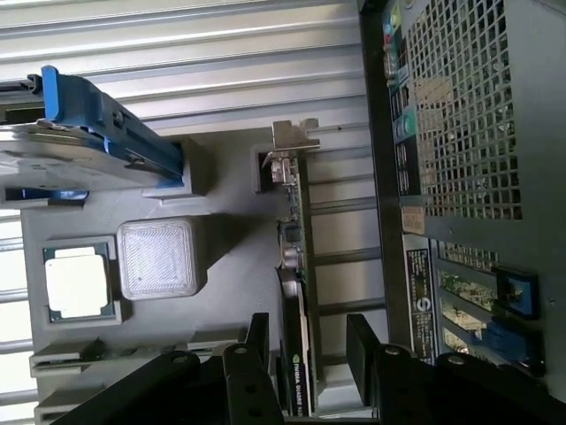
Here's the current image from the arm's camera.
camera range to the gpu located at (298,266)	0.193 metres
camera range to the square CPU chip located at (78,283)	0.249 metres
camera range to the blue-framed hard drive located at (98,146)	0.136 metres
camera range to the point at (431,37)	0.182 metres
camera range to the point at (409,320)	0.253 metres
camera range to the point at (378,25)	0.246 metres
